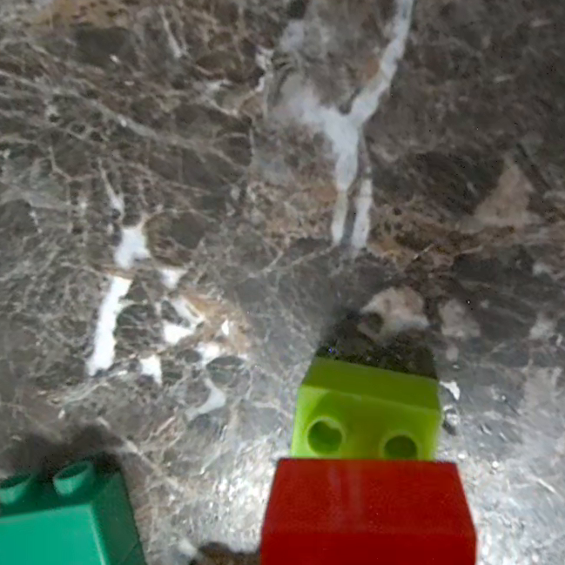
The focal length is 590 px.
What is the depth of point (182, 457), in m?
0.154
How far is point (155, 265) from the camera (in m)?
0.147
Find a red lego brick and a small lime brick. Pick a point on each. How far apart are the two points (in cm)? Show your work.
Red lego brick: at (365, 541), depth: about 8.5 cm
Small lime brick: at (365, 414), depth: about 12.8 cm
Difference in the image plane: about 0.6 cm
Depth difference = 12.8 - 8.5 = 4.3 cm
Distance = sqrt(difference in the image plane^2 + depth difference^2) = sqrt(0.6^2 + 4.3^2) = 4.3 cm
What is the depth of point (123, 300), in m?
0.149
